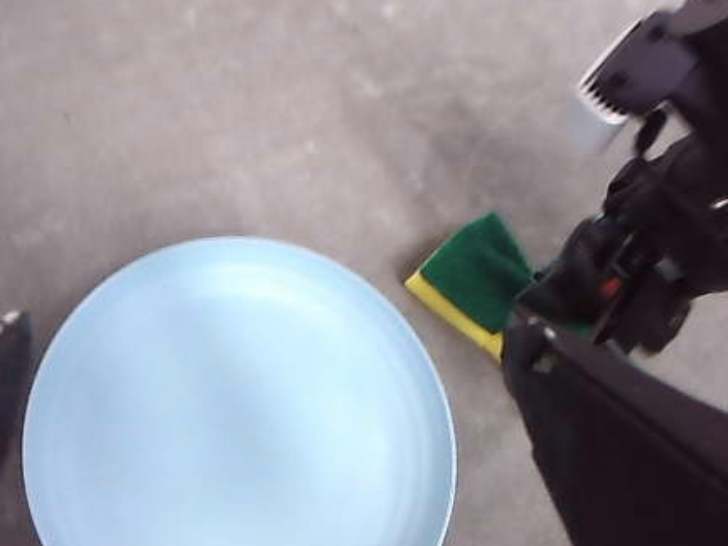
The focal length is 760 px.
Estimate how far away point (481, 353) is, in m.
0.433
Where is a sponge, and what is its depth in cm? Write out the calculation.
Position in the image: (476, 273)
Opposite edges: (450, 323), (521, 251)
Span in the image = sqrt((521 - 450)^2 + (323 - 251)^2) = 101 px
Actual span ≈ 5.8 cm
Depth = focal length * actual span / span in the image = 760 * 5.8 / 101 = 43.6 cm
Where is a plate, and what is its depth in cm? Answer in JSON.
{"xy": [240, 417], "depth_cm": 38.2}
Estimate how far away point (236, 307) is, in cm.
41.6
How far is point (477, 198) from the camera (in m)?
0.504
